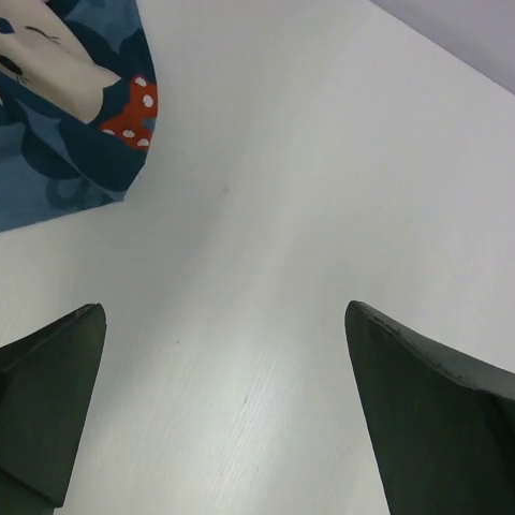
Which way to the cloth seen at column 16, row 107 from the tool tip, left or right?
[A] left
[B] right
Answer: [A]
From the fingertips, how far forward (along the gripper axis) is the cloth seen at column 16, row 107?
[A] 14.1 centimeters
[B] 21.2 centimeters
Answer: [B]
